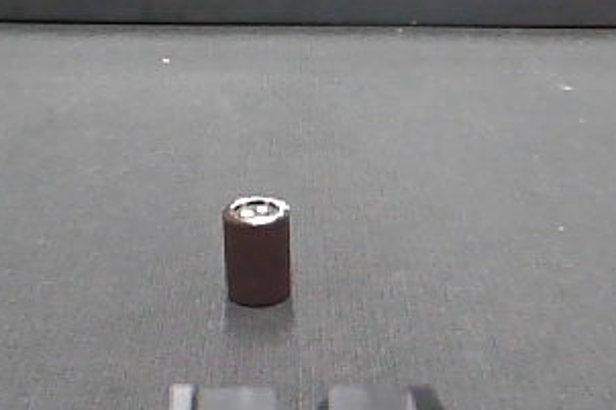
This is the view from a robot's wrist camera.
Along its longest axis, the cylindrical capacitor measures 5 cm.
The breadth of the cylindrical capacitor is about 3 cm.
